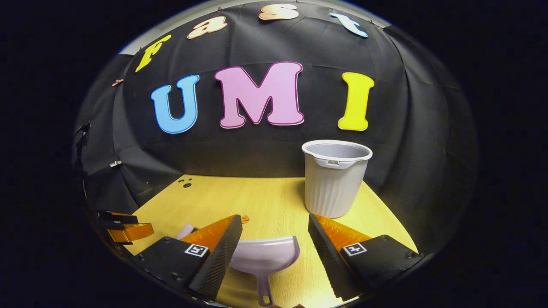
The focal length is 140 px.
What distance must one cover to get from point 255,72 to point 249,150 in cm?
40.7

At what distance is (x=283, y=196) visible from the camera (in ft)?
1.888

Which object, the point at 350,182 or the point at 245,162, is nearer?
the point at 350,182

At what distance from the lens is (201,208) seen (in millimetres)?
475

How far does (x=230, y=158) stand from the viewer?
67.0cm

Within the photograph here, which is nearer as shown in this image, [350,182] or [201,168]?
[350,182]

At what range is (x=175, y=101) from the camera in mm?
496

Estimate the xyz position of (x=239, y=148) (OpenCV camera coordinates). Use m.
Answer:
(-0.167, -0.050, 0.640)

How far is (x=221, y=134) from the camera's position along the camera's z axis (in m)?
0.608

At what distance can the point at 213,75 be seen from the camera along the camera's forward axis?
461 mm

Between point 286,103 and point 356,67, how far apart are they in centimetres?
41.9

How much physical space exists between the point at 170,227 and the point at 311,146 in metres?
0.647

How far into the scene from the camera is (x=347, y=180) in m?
0.334

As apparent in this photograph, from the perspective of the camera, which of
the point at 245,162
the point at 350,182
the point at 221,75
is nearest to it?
the point at 350,182

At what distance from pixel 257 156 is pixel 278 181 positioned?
0.186 metres

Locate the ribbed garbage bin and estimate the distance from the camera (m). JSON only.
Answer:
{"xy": [335, 182], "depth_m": 0.345}

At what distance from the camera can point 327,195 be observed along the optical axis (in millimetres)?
372

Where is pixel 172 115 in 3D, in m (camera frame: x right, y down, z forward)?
(-0.531, -0.245, 0.530)
